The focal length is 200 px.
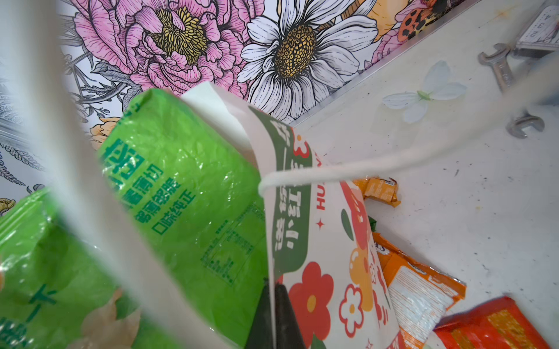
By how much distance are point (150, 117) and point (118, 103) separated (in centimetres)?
51.1

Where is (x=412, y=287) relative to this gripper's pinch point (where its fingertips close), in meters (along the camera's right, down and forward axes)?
(0.173, 0.067, 0.146)

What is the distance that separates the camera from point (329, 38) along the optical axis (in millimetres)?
399

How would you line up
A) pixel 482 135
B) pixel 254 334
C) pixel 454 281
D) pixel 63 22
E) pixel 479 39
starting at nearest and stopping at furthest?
pixel 254 334, pixel 454 281, pixel 482 135, pixel 479 39, pixel 63 22

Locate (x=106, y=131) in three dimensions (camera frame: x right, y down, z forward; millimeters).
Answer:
(-462, -140, 541)

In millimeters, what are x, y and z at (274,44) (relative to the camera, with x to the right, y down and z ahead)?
(2, -269, 400)

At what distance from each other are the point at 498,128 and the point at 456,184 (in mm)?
86

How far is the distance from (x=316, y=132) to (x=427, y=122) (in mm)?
214

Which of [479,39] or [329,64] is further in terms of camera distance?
[329,64]

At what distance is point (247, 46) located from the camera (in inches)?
15.67

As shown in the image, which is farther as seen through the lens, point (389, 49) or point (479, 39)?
point (389, 49)

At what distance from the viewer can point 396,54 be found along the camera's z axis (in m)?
0.415

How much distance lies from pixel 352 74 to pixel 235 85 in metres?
0.280

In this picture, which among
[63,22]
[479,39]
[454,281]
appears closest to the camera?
[454,281]

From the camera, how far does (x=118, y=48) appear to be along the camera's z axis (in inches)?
15.12

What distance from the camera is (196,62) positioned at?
41.4 centimetres

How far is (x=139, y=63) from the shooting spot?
0.409 metres

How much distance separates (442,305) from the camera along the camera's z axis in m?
0.225

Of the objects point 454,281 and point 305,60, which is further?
point 305,60

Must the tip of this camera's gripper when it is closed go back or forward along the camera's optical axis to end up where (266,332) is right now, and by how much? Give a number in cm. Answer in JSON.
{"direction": "back", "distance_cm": 3.2}

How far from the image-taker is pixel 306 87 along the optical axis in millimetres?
481

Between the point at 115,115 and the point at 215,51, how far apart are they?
31.4cm

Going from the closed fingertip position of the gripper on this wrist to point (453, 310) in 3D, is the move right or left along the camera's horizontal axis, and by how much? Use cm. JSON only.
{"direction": "right", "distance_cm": 21.8}

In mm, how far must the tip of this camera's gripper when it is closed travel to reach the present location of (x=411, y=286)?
236

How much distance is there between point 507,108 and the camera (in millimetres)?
267

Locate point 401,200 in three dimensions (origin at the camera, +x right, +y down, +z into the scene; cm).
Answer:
(20.2, 2.3, 30.9)

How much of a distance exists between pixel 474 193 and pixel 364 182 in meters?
0.136
